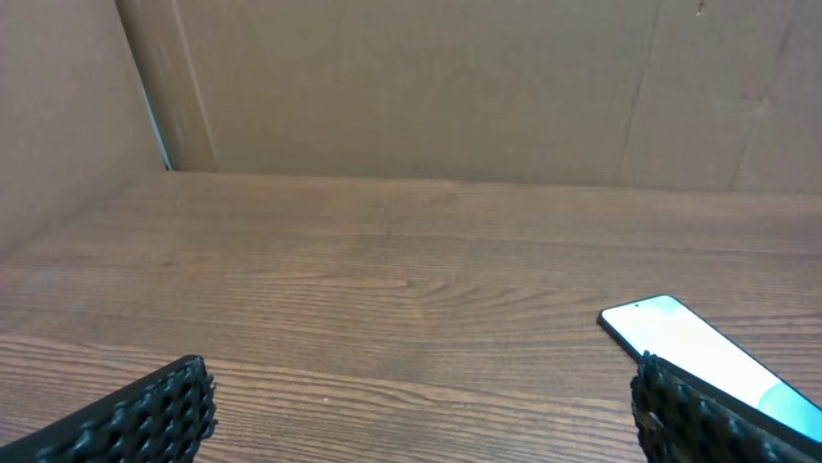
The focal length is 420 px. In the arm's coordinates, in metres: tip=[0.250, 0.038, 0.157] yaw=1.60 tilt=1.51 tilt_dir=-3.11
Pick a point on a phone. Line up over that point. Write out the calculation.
Phone: at (651, 326)
Going straight down, the gripper lands: below the image
Gap right in the image ≈ 0.186 m
Gap up in the image ≈ 0.181 m
Image right, in the arm's axes = (cos(yaw), sin(yaw)) = (cos(1.60), sin(1.60)) = (-0.029, 1.000)
Image up, in the arm's axes = (-sin(yaw), cos(yaw)) = (-1.000, -0.029)
Move = gap right · image right + gap up · image up = 0.186 · (-0.029, 1.000) + 0.181 · (-1.000, -0.029) = (-0.186, 0.181) m
Target = tip + move = (0.250, 0.038) + (-0.186, 0.181) = (0.064, 0.219) m
Distance to move = √((-0.186)² + 0.181²) = 0.260 m
Lined up before moving (within 0.02 m)? 0.260 ≥ 0.02, so no
